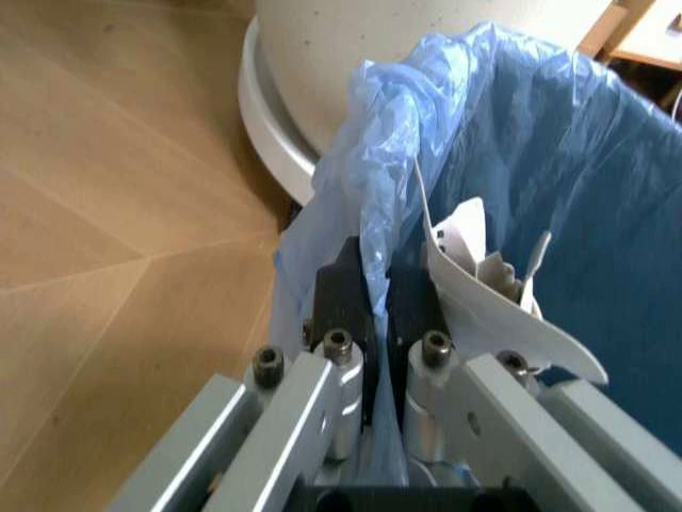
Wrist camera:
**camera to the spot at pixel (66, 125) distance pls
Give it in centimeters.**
46.6 cm

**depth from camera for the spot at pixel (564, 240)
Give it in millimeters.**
212 mm

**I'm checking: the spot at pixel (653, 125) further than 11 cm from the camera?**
Yes

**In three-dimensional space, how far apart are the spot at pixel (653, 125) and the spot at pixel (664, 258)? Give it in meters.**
0.057 m

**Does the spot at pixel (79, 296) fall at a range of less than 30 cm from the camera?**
No

